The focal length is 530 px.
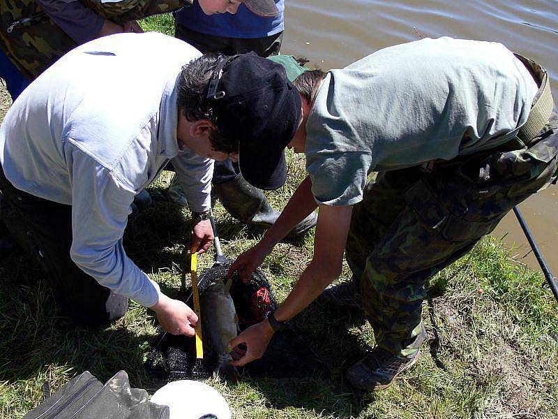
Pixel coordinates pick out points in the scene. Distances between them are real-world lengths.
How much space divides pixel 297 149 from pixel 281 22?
183 cm

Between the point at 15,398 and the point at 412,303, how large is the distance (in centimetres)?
200

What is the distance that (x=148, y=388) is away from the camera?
2699 millimetres

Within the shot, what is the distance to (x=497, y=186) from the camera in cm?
233

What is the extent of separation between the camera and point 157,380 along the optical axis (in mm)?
2744

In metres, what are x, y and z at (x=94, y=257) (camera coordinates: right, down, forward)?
(-0.77, 0.20, 2.20)

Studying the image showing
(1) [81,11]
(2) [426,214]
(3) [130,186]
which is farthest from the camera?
(1) [81,11]

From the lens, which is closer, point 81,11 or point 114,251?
point 114,251

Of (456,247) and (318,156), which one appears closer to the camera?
(318,156)

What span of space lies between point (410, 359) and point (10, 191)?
7.61ft

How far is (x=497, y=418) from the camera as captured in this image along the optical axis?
2.89 m

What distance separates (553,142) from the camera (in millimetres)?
2324

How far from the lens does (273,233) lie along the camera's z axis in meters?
2.97

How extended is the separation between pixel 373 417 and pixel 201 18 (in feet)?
8.86

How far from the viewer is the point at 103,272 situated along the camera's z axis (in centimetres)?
225

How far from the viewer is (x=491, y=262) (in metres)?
3.70

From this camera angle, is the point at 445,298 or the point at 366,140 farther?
the point at 445,298

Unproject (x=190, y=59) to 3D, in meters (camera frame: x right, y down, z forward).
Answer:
(-0.38, -0.64, 2.24)

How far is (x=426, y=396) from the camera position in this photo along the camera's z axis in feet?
9.70

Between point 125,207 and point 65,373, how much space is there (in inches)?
43.3

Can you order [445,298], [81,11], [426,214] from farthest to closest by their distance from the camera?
[445,298] → [81,11] → [426,214]

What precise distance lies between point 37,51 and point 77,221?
1.43 meters

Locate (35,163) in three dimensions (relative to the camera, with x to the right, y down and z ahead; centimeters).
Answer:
(-108, -21, 233)
